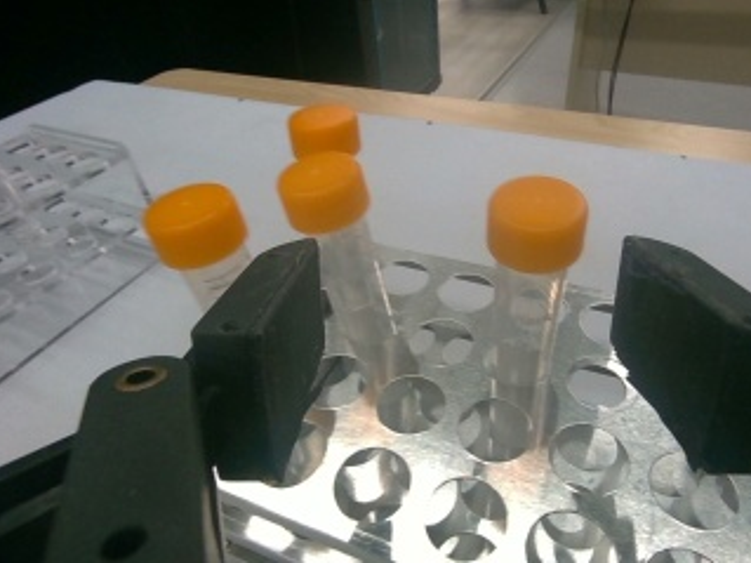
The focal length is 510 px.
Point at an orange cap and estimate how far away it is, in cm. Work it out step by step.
Location: (537, 206)
Endpoints: (488, 224), (585, 224)
Size in pixels = 585 - 488 = 97 px
Physical size ≈ 2.0 cm
Distance from the camera = focal length * physical size / size in pixels = 510 * 2.0 / 97 = 10.5 cm
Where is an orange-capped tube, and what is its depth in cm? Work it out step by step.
Location: (323, 130)
Endpoints: (290, 131), (356, 128)
Size in pixels = sqrt((356 - 290)^2 + (131 - 128)^2) = 66 px
Physical size ≈ 1.9 cm
Distance from the camera = focal length * physical size / size in pixels = 510 * 1.9 / 66 = 14.7 cm
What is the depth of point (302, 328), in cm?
8.8
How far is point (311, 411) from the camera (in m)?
0.138
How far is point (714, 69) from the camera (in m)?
1.321
